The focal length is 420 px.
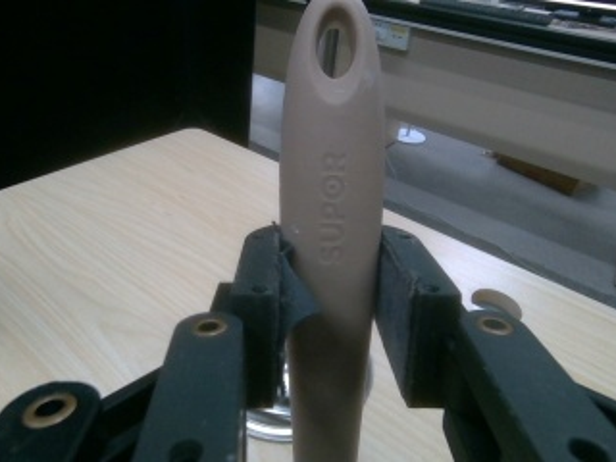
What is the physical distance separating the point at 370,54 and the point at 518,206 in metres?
1.985

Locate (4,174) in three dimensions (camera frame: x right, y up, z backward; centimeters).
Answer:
(-91.9, 17.2, -122.0)

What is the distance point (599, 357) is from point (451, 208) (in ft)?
4.764

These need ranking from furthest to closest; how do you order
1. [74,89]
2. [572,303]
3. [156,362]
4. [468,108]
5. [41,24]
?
[468,108] > [74,89] > [41,24] > [572,303] > [156,362]

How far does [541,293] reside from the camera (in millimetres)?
450

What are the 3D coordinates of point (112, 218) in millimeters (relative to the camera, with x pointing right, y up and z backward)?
(-227, 14, -476)

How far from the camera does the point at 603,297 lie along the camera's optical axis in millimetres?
1421

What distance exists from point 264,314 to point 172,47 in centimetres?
159.7

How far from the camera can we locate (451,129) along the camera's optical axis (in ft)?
5.138

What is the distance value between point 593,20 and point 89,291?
178.0 centimetres

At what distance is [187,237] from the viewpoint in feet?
1.516

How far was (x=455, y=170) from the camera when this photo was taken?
207.8 centimetres

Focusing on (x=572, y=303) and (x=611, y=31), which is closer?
(x=572, y=303)

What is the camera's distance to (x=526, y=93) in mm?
1366

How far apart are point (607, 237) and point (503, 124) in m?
0.716

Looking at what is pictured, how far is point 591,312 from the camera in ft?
1.424

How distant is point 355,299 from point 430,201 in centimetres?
181.0

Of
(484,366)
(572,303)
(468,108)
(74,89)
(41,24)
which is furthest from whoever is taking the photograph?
(468,108)

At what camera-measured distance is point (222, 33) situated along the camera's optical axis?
53.25 inches

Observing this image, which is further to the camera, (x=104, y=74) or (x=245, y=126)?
(x=245, y=126)

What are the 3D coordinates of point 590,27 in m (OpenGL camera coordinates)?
(0.929, 0.670, -1.412)

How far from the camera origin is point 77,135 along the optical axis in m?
1.342

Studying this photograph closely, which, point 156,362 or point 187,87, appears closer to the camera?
point 156,362
